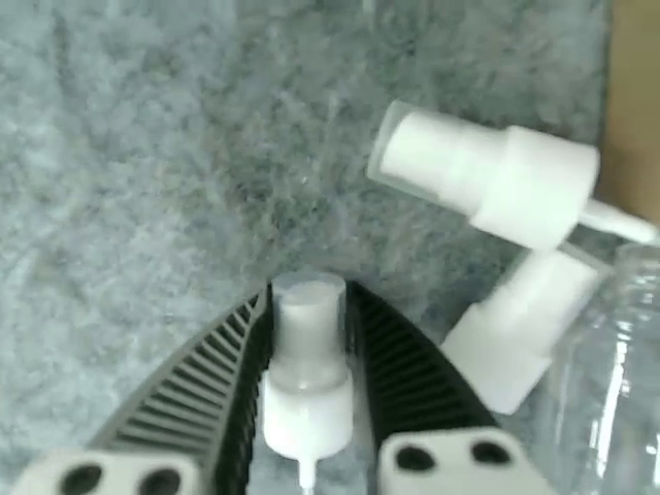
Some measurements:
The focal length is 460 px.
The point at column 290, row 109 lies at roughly 10.4 cm from the camera.
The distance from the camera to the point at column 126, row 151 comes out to 10.7 cm.
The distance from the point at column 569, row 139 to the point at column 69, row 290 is 12.6 cm.
